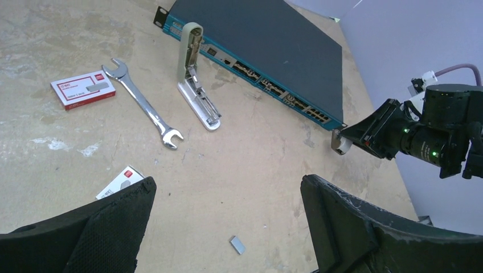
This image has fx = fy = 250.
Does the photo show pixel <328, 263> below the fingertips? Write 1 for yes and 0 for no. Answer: 1
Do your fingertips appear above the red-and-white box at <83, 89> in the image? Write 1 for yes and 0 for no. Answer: 0
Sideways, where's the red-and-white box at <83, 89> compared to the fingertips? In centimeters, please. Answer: left: 21.5 cm
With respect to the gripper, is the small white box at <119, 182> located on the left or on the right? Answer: left
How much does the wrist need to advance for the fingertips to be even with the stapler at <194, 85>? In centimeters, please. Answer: 26.2 cm
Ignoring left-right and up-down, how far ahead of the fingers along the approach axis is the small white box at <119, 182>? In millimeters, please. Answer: 90 mm
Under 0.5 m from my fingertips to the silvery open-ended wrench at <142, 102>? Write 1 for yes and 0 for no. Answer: 1
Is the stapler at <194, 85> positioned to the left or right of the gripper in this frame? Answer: left
